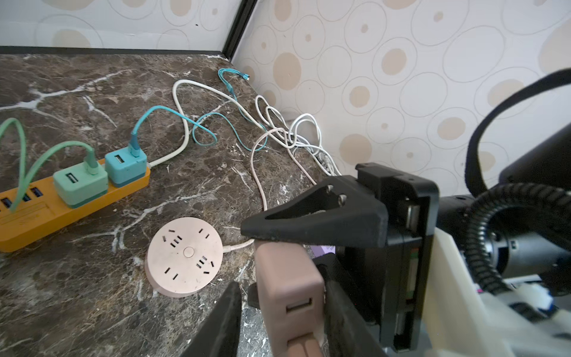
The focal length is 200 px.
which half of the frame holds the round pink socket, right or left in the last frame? left
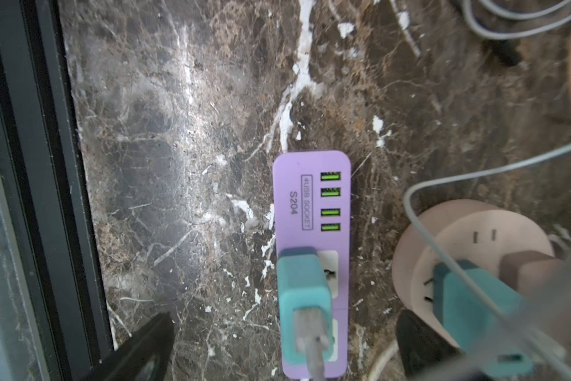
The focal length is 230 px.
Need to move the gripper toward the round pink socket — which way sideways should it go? right
